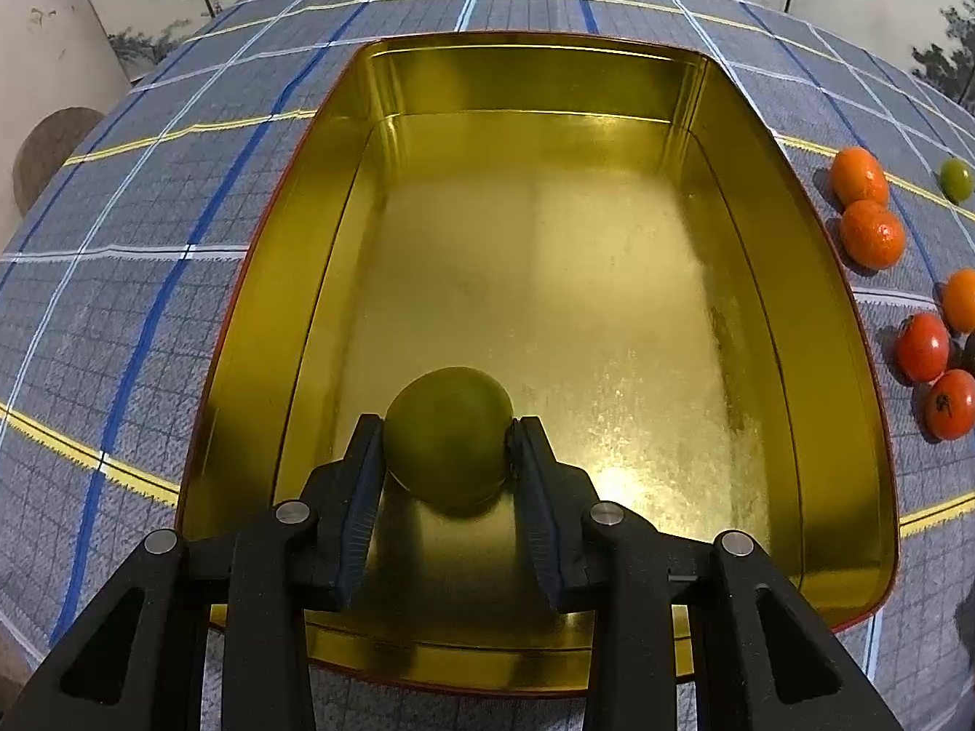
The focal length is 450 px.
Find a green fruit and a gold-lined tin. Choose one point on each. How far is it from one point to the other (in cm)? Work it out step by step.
Green fruit: pixel (450, 438), depth ≈ 10.2 cm
Gold-lined tin: pixel (810, 285), depth ≈ 11.3 cm
Offset across the image ≈ 12.7 cm
Depth offset = 11.3 - 10.2 = 1.1 cm
Straight-line distance = √(offset across the image² + depth offset²) = √(12.7² + 1.1²) = 12.7 cm
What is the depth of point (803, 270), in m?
0.12
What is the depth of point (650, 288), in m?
0.16
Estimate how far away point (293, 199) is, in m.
0.14
